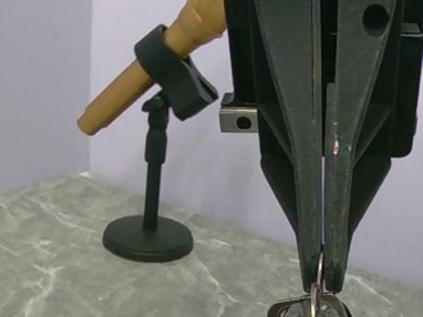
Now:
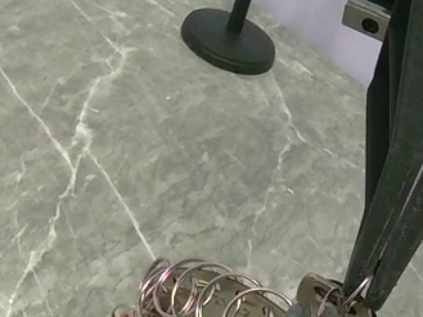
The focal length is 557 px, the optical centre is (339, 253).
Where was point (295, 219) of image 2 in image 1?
out of view
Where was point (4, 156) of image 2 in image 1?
out of view
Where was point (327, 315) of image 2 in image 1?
on the gripper
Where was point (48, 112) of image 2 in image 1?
out of view
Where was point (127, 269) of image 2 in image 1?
out of view
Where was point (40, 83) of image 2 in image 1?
out of view
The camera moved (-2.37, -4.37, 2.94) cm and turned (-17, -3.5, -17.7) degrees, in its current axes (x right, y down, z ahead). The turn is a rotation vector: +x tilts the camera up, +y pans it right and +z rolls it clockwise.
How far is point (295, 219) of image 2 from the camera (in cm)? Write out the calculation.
Same point in image 1: out of view, so can't triangulate
Depth by eye ≈ 50.7 cm
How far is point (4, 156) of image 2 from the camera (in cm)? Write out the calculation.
Same point in image 1: out of view, so can't triangulate
Depth by eye ≈ 41.6 cm
